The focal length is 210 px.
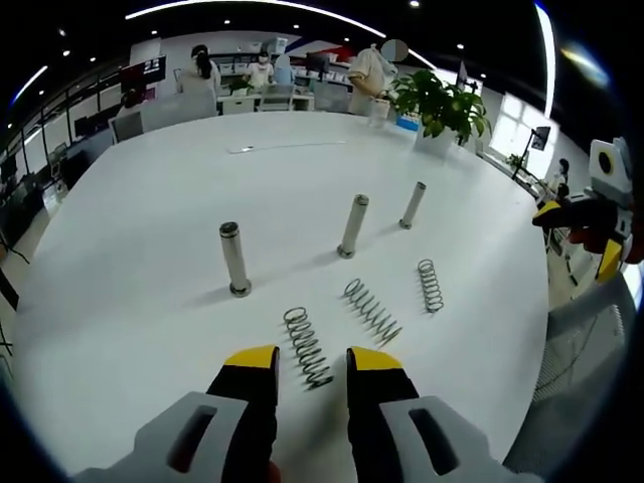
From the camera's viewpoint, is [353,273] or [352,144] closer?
[353,273]

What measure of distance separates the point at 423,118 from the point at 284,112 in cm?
63.9

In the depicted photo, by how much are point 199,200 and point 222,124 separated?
0.562m

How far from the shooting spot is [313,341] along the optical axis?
5.13 inches

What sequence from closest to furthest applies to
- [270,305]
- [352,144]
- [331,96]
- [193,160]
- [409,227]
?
1. [270,305]
2. [409,227]
3. [193,160]
4. [352,144]
5. [331,96]

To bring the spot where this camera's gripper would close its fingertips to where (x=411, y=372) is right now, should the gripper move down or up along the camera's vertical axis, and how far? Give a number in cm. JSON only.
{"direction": "down", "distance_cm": 2.4}

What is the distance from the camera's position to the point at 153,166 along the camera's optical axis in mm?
309

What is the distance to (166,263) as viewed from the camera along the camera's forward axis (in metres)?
0.157

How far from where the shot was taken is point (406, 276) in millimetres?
184

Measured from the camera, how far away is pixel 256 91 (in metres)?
2.600

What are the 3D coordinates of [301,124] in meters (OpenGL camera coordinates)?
(-0.054, 0.437, -0.640)

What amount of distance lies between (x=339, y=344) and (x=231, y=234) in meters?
0.096

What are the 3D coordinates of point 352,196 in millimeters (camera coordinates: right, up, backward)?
(48, 74, -280)

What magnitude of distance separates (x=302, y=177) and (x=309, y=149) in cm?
15.9

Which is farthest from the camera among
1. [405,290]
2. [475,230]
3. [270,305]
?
[475,230]

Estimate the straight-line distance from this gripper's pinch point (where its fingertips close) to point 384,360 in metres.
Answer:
0.040

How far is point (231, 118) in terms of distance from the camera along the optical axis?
0.693 metres

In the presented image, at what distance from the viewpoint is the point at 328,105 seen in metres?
1.983

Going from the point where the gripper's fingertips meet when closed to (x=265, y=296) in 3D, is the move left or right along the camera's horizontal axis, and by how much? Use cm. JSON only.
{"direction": "left", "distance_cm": 4.2}

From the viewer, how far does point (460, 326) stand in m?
0.147

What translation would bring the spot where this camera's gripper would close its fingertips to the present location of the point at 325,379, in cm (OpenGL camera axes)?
(0.2, -1.9, 0.3)

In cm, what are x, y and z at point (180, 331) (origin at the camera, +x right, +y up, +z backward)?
(-9.4, -5.5, -11.7)

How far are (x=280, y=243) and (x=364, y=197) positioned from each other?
87 mm

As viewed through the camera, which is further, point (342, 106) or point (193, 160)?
point (342, 106)

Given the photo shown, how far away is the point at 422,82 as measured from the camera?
49.0 centimetres

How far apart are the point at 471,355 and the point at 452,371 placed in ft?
0.092

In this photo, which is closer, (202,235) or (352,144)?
(202,235)
